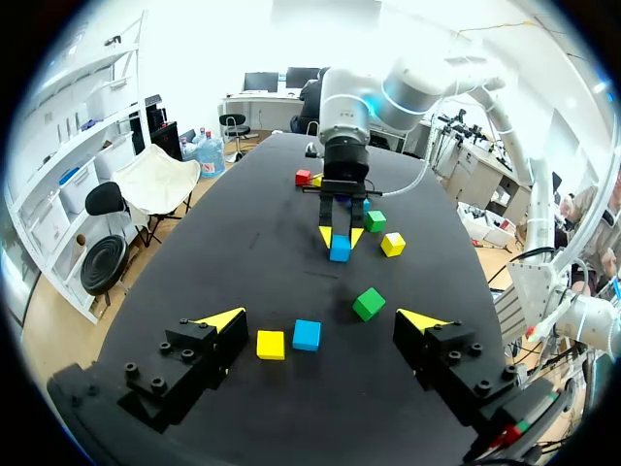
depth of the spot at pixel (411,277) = 33.3cm.
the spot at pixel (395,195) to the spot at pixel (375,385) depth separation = 32.2cm.
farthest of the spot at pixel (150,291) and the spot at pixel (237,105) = The spot at pixel (237,105).
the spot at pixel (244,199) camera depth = 43.4cm.
